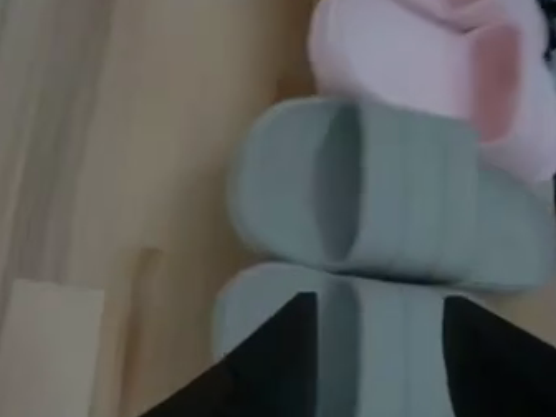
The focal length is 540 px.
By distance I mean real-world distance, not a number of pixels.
> Now find how far the point at column 356, row 32 is from the point at column 381, row 101. A rough figure will do.
Roughly 4 cm.
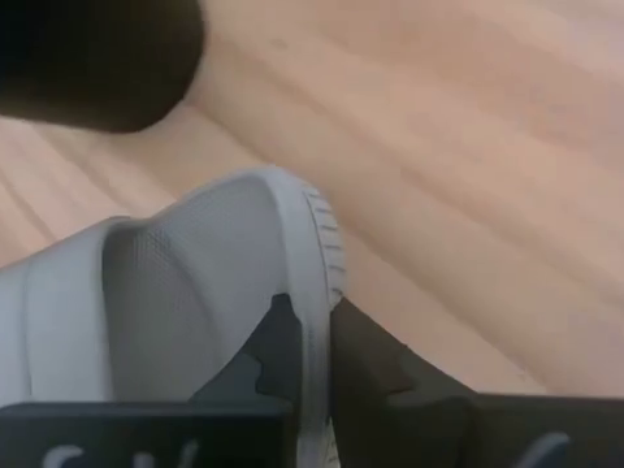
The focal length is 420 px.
> Now find how far the point at column 94, row 21 is from the point at column 152, row 51. A rough figure will do.
Roughly 3 cm.
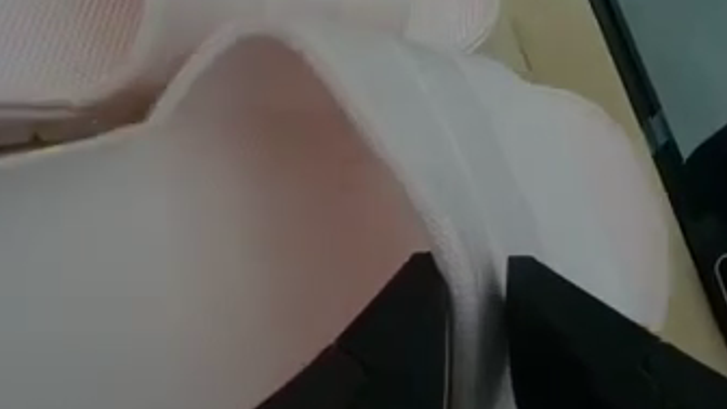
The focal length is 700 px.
> Now find how far the point at column 72, row 269 is from the point at column 697, row 48. A rough figure will do.
Roughly 194 cm.
